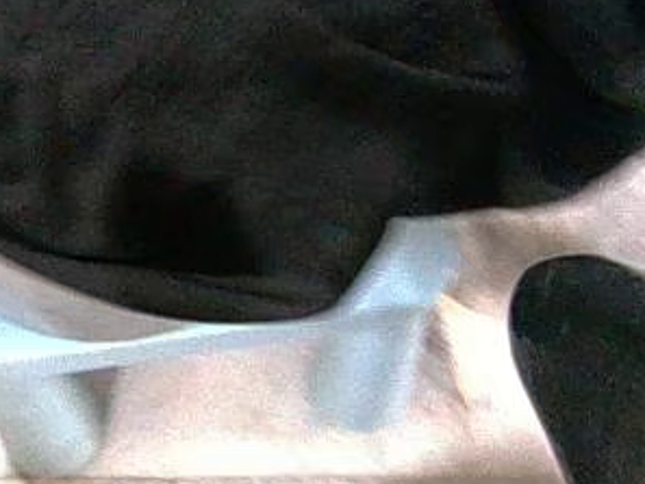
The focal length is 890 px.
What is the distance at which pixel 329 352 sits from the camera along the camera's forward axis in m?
0.648

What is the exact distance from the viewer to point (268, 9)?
152mm

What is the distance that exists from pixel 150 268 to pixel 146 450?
1.855 ft

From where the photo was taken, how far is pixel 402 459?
0.733 meters

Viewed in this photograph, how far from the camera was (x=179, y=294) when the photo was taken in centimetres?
18.5

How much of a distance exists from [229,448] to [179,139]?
59.2 centimetres

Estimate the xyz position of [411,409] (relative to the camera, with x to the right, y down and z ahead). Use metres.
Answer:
(0.071, 0.138, 0.749)

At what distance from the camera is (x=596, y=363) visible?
0.089 meters

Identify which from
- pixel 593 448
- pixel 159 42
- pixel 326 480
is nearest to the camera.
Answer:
pixel 593 448

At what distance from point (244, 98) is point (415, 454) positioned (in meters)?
0.615

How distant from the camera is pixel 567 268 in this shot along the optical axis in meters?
0.100

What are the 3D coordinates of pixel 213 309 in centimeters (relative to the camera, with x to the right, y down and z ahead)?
(-2.4, 1.5, 18.9)

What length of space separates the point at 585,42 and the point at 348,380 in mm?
483

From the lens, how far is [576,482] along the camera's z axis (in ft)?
0.306

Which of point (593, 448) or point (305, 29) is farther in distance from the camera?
point (305, 29)

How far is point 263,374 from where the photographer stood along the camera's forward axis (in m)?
0.747

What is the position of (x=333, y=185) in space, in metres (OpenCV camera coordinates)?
(0.002, -0.011, 0.177)

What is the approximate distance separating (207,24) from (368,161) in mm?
44

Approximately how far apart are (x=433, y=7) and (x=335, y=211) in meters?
0.043

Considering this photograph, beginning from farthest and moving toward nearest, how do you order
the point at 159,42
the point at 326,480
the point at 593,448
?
the point at 326,480
the point at 159,42
the point at 593,448

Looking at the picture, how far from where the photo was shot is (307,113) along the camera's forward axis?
0.166m
